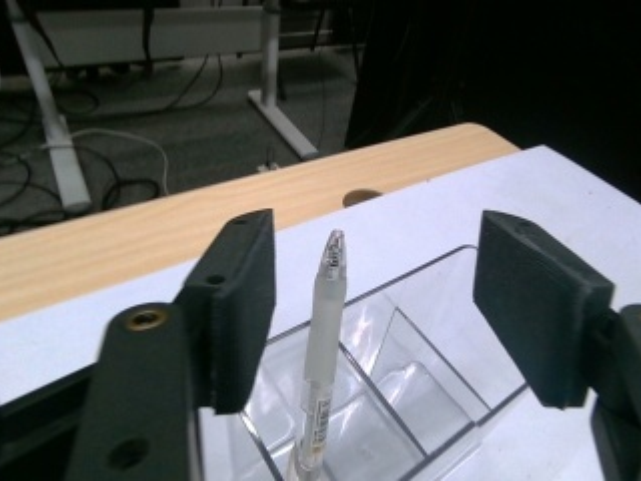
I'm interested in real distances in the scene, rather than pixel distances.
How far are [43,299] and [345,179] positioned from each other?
27.0 cm

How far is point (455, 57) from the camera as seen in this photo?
46.55 inches

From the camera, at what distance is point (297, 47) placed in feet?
7.272

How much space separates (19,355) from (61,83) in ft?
6.003

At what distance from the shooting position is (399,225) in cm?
36.1

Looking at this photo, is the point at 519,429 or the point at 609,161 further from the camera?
the point at 609,161

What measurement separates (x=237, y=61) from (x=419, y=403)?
2103 mm

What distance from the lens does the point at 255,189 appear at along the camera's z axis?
0.407 m

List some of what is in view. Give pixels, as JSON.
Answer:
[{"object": "clear organizer", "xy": [423, 381]}]

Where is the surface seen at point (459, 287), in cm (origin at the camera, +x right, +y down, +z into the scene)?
(7.2, 2.4, 22.0)

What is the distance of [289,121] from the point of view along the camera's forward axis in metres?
1.675

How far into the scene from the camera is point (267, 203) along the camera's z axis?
0.395 meters

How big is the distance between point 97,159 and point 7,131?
1.066 feet

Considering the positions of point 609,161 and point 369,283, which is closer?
point 369,283

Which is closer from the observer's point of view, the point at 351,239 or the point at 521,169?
the point at 351,239

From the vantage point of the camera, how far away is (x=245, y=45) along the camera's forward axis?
5.100 ft

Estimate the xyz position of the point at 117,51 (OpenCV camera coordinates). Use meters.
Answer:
(-0.617, -0.577, 1.357)

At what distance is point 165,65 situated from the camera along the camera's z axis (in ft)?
6.381
